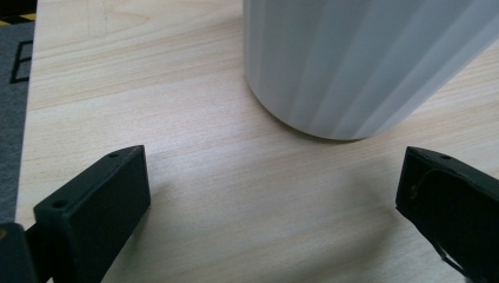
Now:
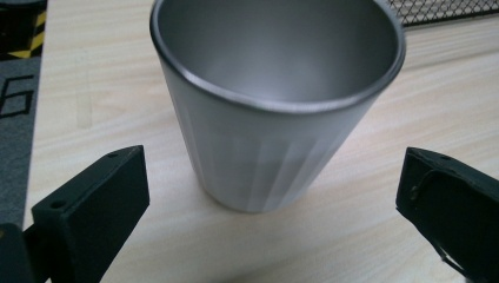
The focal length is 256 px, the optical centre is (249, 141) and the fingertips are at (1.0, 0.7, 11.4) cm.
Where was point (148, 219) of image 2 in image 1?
[188, 148]
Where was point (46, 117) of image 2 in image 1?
[48, 24]
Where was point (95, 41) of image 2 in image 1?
out of view
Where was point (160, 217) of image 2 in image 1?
[204, 145]
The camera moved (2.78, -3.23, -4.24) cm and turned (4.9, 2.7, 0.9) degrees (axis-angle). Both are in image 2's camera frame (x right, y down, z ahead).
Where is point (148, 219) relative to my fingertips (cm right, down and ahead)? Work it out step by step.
In image 1: (188, 148)
Lens distortion: small
Without the rotation = (188, 148) rotated by (-4.9, -2.7, -0.9) degrees = (175, 171)
Disparity in y = 171 - 219 = -48 px
Pixels from centre = 171 - 141 = 30 px
Depth = (focal length * move down - pixels from centre * move ahead) / disparity = (256 * (-3.23) - 30 * (-4.24)) / (-48) = (-826.88 - (-127.2)) / (-48) = -699.68 / (-48) = 14.6 cm
Right of the camera = (x - centre x) * depth / focal length = (148 - 249) * 14.6 / 256 = -5.8 cm
Down from the camera = (y - centre y) * depth / focal length = (219 - 141) * 14.6 / 256 = 4.4 cm
From the fingertips = (right, down, depth) - fingertips = (-5.8, 4.4, 14.6) - (1.0, 0.7, 11.4) = (-6.8, 3.7, 3.2) cm
If I closed now, would that point be between the fingertips? no
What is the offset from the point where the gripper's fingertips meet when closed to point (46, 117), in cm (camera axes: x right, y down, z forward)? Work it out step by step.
In image 1: (48, 24)
Lens distortion: small
Without the rotation = (48, 24) rotated by (-4.9, -2.7, -0.9) degrees = (34, 49)
Disparity in y = 49 - 117 = -68 px
Pixels from centre = 49 - 141 = -92 px
Depth = (focal length * move down - pixels from centre * move ahead) / disparity = (256 * (-3.23) - (-92) * (-4.24)) / (-68) = (-826.88 - 390.08) / (-68) = -1216.96 / (-68) = 17.9 cm
Right of the camera ≈ -14.4 cm
Down from the camera ≈ -1.7 cm
From the fingertips = (right, down, depth) - fingertips = (-14.4, -1.7, 17.9) - (1.0, 0.7, 11.4) = (-15.4, -2.4, 6.5) cm
If I closed now, would that point be between the fingertips? no
